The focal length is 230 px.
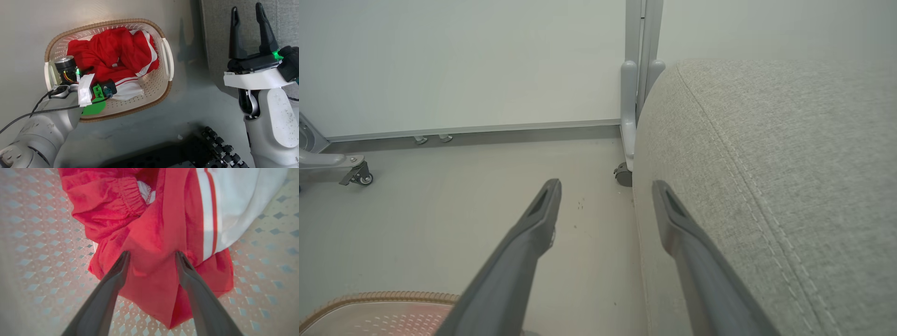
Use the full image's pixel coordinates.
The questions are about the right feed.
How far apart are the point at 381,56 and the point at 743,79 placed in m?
0.743

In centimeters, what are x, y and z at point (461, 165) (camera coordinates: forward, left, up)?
(65.6, 39.0, 0.3)

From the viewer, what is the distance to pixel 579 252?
450 millimetres

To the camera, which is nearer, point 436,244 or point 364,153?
point 436,244

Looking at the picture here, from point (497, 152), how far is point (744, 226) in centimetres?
68.7

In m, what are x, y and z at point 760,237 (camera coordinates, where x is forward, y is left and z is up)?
(0.118, -0.086, -0.037)

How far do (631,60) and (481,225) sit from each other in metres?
0.518

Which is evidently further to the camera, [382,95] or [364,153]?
[364,153]

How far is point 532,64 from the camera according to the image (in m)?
0.546

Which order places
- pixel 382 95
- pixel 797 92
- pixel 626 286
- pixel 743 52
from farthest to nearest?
pixel 382 95, pixel 743 52, pixel 626 286, pixel 797 92

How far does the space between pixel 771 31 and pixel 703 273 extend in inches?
25.93

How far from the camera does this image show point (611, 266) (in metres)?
0.425

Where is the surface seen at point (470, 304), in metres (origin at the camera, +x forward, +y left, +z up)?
(0.055, 0.031, -0.034)

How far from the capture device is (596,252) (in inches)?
17.62

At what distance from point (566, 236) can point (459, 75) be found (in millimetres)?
473

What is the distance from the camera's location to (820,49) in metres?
0.518

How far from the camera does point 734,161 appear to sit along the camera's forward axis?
15.3 cm

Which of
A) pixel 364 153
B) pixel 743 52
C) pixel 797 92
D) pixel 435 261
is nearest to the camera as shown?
pixel 797 92

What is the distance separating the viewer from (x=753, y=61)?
0.722 ft

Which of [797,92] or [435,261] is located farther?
[435,261]

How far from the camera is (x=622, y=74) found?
55.8 centimetres

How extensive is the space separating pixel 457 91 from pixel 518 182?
0.950 feet

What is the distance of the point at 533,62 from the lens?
21.43 inches
